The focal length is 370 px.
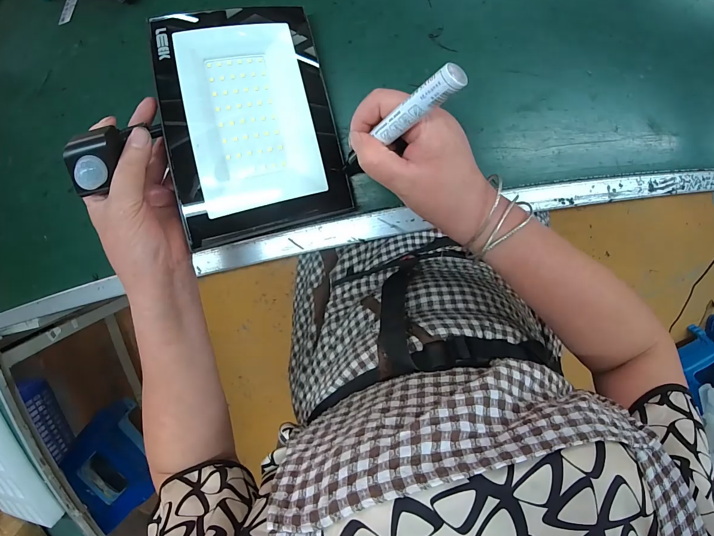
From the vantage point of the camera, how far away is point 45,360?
4.608ft

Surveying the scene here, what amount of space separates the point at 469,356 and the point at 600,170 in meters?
0.22

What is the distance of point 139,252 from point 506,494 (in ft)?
0.82

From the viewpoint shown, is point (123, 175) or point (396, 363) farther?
point (396, 363)

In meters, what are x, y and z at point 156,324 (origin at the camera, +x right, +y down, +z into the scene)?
(-0.136, 0.037, 0.221)

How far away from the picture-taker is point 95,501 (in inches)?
34.11

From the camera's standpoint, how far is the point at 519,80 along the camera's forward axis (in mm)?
276

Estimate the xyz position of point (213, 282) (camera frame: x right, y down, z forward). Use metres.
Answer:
(-0.468, 0.043, 1.145)

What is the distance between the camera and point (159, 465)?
0.828 ft

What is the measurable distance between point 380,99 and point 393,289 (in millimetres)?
182

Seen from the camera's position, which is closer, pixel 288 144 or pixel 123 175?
pixel 123 175

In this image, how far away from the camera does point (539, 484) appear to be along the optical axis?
14.3 cm

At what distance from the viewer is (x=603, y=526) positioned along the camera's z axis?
4.59 inches

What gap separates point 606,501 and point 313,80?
337 mm

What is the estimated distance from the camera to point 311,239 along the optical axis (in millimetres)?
306

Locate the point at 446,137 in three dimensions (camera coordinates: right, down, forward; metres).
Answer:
(0.058, -0.082, 0.218)

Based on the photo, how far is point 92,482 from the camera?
2.920ft

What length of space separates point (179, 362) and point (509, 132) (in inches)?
12.88

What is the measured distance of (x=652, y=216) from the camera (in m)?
1.01

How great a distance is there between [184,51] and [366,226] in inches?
7.95
